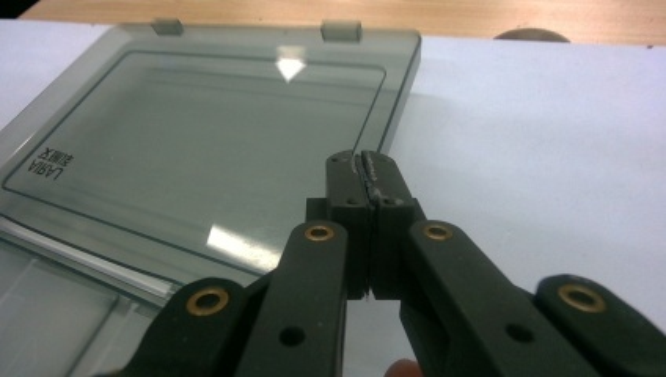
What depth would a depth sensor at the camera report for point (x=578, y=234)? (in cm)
It's roughly 12.3 centimeters from the lens.
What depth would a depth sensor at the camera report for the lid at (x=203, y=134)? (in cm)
It's roughly 19.3 centimeters from the lens.
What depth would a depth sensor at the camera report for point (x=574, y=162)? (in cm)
It's roughly 13.8 centimeters from the lens.
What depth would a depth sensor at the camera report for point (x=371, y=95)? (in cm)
It's roughly 18.2 centimeters from the lens.
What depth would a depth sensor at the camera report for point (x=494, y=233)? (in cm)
It's roughly 13.0 centimeters from the lens.
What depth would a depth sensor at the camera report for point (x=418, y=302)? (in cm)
It's roughly 7.7 centimeters from the lens.
